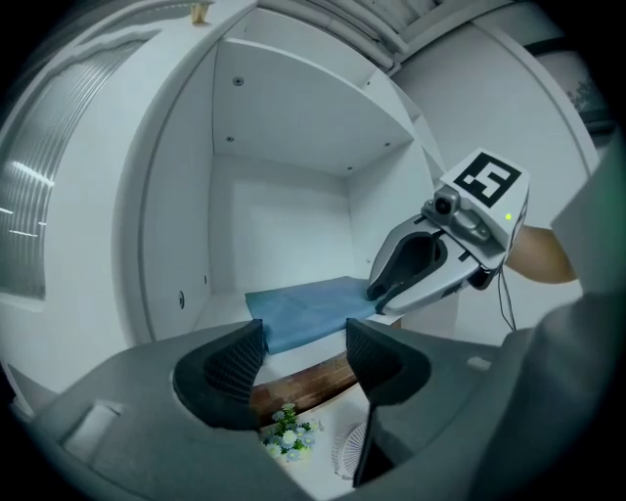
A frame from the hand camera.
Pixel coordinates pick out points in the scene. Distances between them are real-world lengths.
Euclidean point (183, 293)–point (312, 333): 115 mm
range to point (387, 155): 315 mm
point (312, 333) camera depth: 98 mm
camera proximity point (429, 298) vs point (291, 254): point (429, 298)
